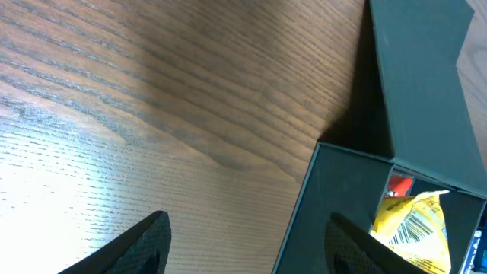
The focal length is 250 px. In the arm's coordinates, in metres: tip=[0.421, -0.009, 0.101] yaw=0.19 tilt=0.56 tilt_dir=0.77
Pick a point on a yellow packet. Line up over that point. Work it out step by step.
Yellow packet: pixel (409, 229)
Spot straight below the gripper: (177, 158)
Gap right in the image ≈ 0.170 m
Gap up in the image ≈ -0.058 m
Image right, in the arm's axes = (cos(yaw), sin(yaw)) = (cos(0.19), sin(0.19)) = (0.982, 0.189)
Image up, in the arm's axes = (-sin(yaw), cos(yaw)) = (-0.189, 0.982)
Move = gap right × image right + gap up × image up = 0.170 × (0.982, 0.189) + (-0.058) × (-0.189, 0.982) = (0.178, -0.025) m
Goal = tip + move = (0.421, -0.009) + (0.178, -0.025) = (0.599, -0.034) m
Distance to move = √(0.178² + (-0.025)²) = 0.180 m
Already lined up (within 0.02 m)? 0.180 ≥ 0.02, so no
